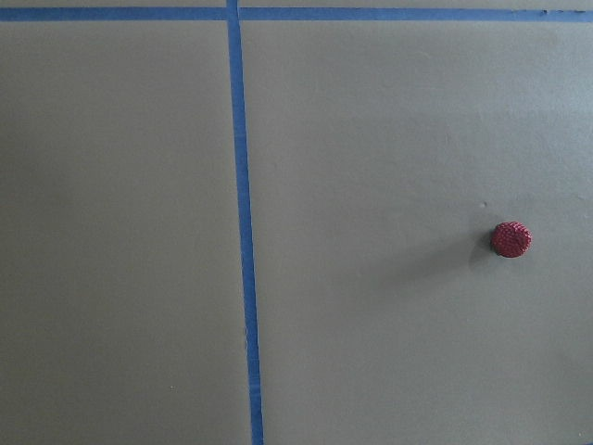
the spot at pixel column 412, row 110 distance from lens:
14.0 in
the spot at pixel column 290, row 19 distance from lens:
13.2 in
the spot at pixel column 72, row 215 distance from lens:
12.8 in
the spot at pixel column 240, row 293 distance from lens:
13.6 in
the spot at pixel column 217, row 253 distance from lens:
13.5 in
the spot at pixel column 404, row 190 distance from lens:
14.1 in
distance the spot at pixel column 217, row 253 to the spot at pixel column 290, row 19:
7.5 in
